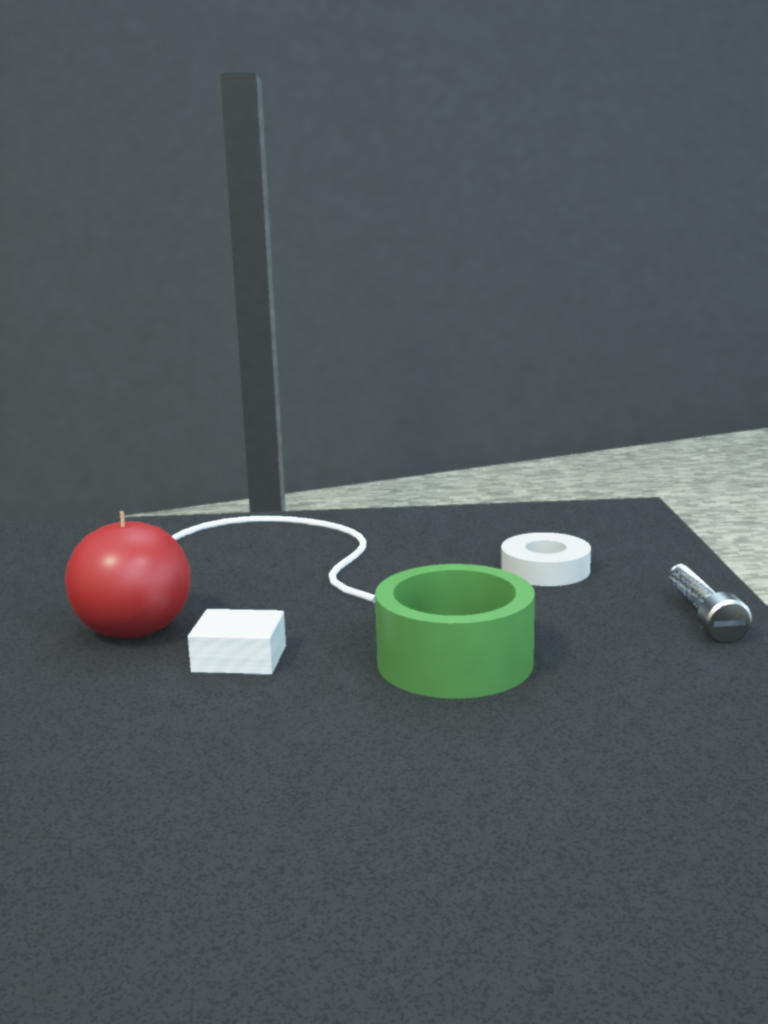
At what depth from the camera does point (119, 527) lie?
2.340 ft

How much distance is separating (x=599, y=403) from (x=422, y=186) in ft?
3.498

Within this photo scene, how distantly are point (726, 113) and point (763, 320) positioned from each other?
31.41 inches

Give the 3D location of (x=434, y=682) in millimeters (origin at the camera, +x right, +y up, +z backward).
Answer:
(30, -100, -630)

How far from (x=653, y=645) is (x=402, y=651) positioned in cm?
17.3

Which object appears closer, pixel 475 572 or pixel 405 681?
pixel 405 681

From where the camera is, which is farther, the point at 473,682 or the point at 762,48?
the point at 762,48

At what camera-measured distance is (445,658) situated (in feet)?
2.046

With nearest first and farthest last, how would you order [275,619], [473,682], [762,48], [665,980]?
1. [665,980]
2. [473,682]
3. [275,619]
4. [762,48]

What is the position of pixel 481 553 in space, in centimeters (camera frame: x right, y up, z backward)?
(7.9, -3.4, -86.9)

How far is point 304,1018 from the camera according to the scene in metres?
0.394

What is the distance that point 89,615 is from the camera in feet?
2.288

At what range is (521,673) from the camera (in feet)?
2.118

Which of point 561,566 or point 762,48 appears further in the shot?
point 762,48

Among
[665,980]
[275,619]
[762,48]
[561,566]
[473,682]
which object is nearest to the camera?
[665,980]

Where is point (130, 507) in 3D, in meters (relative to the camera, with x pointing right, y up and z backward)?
(-0.811, 0.014, -3.428)

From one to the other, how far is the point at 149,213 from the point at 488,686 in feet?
9.406

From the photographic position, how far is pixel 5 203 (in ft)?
10.015

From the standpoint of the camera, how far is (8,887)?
1.549 ft

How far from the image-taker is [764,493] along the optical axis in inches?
136.78

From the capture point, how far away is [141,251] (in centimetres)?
322.9

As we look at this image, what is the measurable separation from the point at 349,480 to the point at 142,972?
3.289m

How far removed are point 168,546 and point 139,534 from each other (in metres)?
0.021
